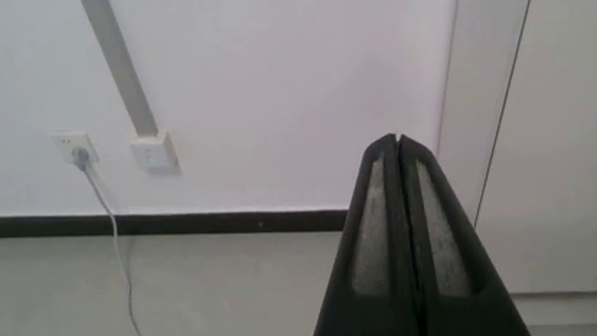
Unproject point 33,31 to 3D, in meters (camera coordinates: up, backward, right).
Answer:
(0.210, -0.781, -0.402)

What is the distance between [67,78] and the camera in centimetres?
83.4

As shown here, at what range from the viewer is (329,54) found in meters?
0.768

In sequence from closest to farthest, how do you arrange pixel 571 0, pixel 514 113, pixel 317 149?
pixel 571 0 → pixel 514 113 → pixel 317 149

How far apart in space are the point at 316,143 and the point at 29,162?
54.7 centimetres

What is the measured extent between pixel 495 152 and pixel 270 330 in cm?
56.7

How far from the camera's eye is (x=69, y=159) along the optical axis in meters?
0.946

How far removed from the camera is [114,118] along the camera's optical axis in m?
0.882

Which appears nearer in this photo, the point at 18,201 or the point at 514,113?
the point at 514,113

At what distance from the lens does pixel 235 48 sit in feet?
2.543

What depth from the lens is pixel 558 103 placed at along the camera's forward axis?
49.6 cm

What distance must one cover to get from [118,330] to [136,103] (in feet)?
1.433

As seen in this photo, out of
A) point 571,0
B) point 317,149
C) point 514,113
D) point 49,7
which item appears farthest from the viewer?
point 317,149

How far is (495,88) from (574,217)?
252 mm

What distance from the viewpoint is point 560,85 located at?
18.96 inches

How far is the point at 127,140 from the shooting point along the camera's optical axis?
2.988 ft

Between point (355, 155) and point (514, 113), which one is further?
point (355, 155)

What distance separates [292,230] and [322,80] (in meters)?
0.375

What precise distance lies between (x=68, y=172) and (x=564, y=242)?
0.902m

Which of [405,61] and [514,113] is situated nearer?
[514,113]

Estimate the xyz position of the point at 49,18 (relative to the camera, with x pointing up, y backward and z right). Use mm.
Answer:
(226, -764, -371)

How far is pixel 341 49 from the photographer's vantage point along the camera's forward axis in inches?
30.02

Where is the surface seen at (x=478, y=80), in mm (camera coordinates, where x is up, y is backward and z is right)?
(114, -590, 232)
